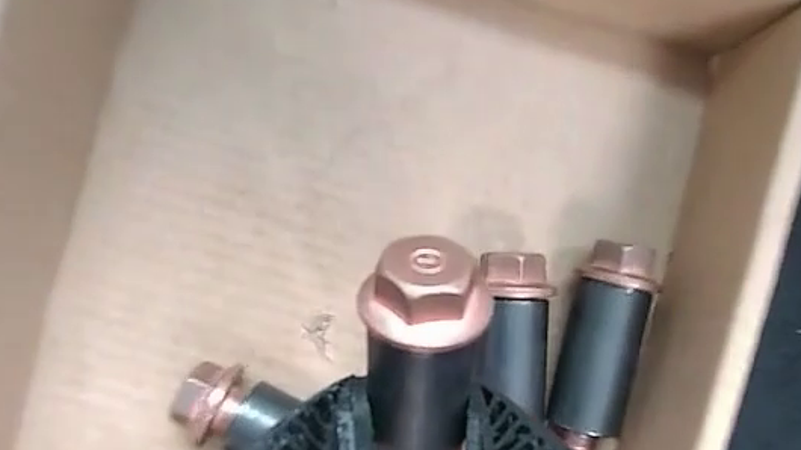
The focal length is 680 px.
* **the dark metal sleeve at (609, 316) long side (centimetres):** 3.4
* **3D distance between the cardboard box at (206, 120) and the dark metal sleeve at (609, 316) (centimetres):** 10.6
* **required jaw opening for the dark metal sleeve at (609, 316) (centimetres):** 1.7
